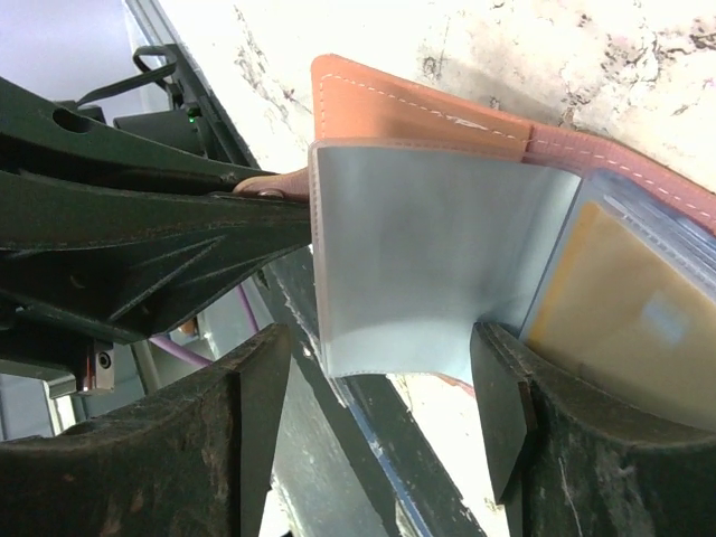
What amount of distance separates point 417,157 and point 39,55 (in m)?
0.616

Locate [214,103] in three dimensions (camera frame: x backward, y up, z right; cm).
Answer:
(-36.7, 12.1, -10.5)

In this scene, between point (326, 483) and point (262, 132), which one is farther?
point (326, 483)

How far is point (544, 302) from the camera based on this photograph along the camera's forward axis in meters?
0.115

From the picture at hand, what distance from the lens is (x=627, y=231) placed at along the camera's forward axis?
92mm

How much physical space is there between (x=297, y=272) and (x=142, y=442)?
253 mm

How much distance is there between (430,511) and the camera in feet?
0.813

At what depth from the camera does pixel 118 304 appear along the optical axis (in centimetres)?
16.0

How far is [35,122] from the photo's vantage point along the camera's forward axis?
132 millimetres

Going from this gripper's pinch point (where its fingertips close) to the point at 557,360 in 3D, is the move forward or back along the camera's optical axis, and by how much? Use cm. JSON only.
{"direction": "back", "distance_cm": 3.6}

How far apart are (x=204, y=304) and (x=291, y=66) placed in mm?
121

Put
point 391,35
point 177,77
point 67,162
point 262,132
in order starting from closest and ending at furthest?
1. point 67,162
2. point 391,35
3. point 262,132
4. point 177,77

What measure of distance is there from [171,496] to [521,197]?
9.2cm

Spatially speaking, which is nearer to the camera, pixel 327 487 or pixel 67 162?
pixel 67 162

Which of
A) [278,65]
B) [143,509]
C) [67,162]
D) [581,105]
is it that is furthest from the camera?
[278,65]

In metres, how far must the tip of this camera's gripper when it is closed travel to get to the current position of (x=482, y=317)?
0.031

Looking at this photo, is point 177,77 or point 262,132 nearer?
point 262,132

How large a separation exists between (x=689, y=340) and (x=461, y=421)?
11.9 centimetres

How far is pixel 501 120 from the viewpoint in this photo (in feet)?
0.345

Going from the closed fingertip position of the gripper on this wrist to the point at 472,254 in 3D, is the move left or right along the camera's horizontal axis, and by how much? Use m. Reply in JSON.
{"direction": "right", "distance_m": 0.022}

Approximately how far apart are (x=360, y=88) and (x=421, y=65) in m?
0.039

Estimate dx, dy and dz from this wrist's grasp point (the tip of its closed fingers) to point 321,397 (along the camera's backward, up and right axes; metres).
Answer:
(-0.199, -0.073, -0.033)

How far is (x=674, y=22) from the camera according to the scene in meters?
0.081

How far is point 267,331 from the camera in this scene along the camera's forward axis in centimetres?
13.6

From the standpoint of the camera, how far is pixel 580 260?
0.101m

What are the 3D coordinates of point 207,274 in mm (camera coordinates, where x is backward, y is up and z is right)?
(-178, -2, -53)

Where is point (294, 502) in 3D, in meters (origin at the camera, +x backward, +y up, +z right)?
(-0.603, -0.289, -0.077)
